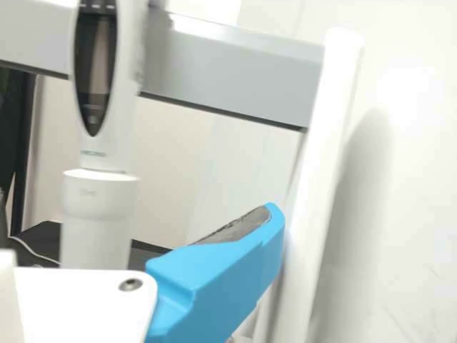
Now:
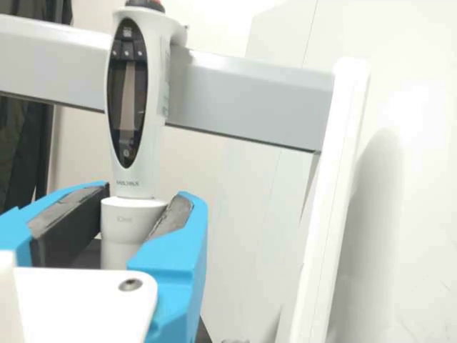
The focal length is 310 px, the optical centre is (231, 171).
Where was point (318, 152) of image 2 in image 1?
[306, 130]
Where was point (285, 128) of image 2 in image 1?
[272, 103]
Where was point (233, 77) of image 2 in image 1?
[217, 45]
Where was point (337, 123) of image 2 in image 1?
[326, 98]
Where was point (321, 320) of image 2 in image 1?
[303, 305]
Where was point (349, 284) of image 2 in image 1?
[333, 270]
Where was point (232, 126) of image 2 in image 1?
[214, 99]
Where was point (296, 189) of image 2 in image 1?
[282, 173]
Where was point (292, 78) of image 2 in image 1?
[280, 49]
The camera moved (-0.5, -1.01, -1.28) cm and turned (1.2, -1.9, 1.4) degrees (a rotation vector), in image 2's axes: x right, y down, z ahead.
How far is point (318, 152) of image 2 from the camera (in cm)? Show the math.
Same point in image 1: (306, 130)
Lens distortion: small
Corrected for the turn = (306, 130) rotated by (-1.2, 1.9, -1.4) degrees = (316, 134)
Disparity in y = 134 - 152 = -18 px
Pixels from centre = 134 - 171 = -37 px
Depth = (focal length × move down - pixels from centre × move ahead) / disparity = (310 × (-1.01) - (-37) × (-1.28)) / (-18) = (-313.1 - 47.36) / (-18) = -360.46 / (-18) = 20.0 cm
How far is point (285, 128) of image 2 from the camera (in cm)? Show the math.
Same point in image 1: (272, 103)
Lens distortion: small
Corrected for the turn = (272, 103) rotated by (-1.2, 1.9, -1.4) degrees = (281, 108)
Disparity in y = 108 - 128 = -20 px
Pixels from centre = 108 - 171 = -63 px
Depth = (focal length × move down - pixels from centre × move ahead) / disparity = (310 × (-1.01) - (-63) × (-1.28)) / (-20) = (-313.1 - 80.64) / (-20) = -393.74 / (-20) = 19.7 cm
